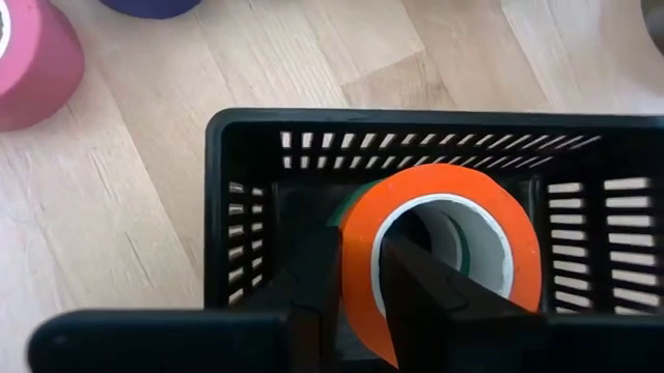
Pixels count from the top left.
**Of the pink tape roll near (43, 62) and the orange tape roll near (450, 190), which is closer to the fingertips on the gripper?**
orange tape roll

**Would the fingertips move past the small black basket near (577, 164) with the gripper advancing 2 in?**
yes

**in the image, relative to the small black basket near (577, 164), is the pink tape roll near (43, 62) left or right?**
left

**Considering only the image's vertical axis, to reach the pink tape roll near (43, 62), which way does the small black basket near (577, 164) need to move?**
up

